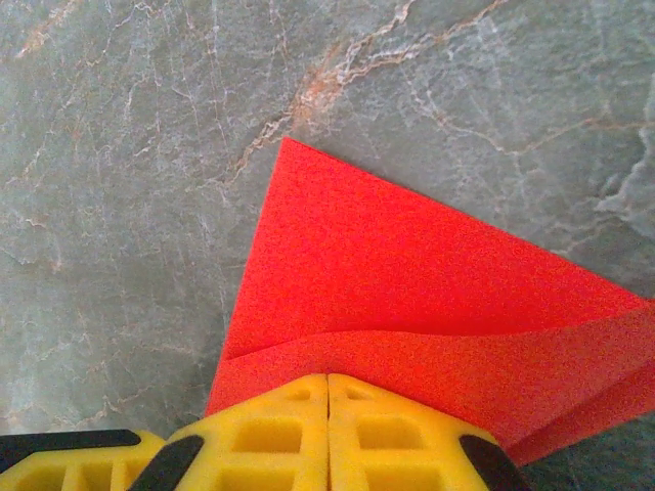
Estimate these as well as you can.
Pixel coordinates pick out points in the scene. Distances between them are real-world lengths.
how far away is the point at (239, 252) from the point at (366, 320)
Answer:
4.3 centimeters
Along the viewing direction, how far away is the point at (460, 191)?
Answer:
7.4 centimeters
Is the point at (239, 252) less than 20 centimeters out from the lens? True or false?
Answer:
true
